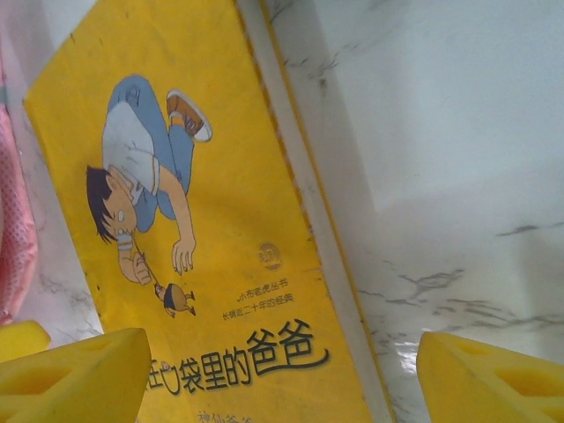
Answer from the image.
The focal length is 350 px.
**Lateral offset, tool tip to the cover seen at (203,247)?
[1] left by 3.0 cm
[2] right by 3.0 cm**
1

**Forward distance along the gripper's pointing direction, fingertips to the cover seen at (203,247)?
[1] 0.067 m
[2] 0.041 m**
2

